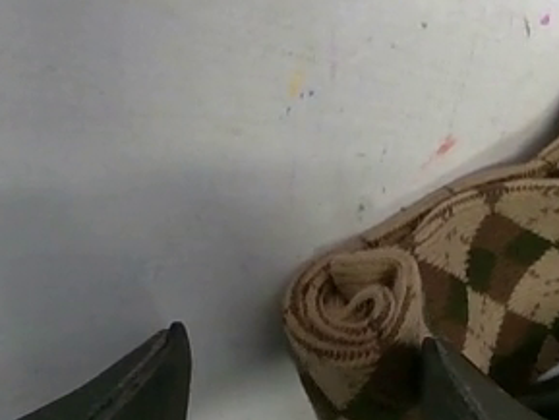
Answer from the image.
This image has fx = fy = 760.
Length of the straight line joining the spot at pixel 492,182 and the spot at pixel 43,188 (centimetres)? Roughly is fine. around 11 cm
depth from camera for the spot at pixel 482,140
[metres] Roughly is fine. around 0.19 m
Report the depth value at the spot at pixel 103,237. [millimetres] around 143 mm
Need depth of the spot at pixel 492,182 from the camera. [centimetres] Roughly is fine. around 19 cm
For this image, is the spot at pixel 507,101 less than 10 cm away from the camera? nope
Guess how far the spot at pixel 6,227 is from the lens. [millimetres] around 133 mm
